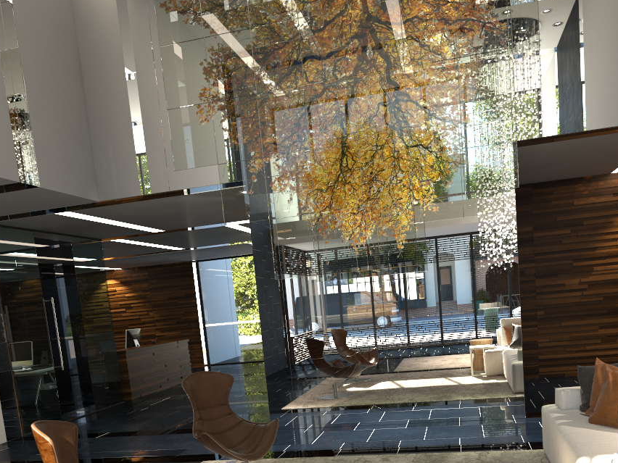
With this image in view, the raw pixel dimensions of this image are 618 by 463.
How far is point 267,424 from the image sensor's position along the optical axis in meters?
4.82

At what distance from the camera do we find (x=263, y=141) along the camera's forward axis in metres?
6.23

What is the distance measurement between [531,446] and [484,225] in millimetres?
2378

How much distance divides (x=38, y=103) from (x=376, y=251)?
12.3ft

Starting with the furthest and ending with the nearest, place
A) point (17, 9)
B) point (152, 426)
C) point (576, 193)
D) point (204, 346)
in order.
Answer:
point (204, 346) > point (576, 193) > point (152, 426) > point (17, 9)

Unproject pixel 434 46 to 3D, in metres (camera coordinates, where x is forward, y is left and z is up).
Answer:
(5.94, -1.08, 1.53)

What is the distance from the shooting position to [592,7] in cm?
656

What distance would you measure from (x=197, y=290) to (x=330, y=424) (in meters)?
10.6

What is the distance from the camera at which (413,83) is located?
19.5 feet

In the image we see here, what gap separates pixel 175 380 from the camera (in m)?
12.6

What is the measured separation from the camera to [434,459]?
497cm

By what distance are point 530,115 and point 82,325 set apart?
278 inches

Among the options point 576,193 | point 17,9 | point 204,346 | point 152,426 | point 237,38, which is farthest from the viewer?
point 204,346

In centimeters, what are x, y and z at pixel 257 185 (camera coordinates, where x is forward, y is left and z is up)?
(621, 48, 41)

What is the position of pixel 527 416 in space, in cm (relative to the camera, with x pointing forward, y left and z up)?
(639, -234, -192)

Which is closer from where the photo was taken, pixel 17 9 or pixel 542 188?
pixel 17 9

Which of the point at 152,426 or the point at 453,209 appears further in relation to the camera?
the point at 152,426

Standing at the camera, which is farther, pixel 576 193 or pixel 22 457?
pixel 576 193

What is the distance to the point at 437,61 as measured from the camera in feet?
19.4

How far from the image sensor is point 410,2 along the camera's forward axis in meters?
6.03

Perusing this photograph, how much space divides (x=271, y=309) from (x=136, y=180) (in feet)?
7.03

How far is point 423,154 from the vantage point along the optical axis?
5878mm

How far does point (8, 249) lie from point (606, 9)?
7432 mm
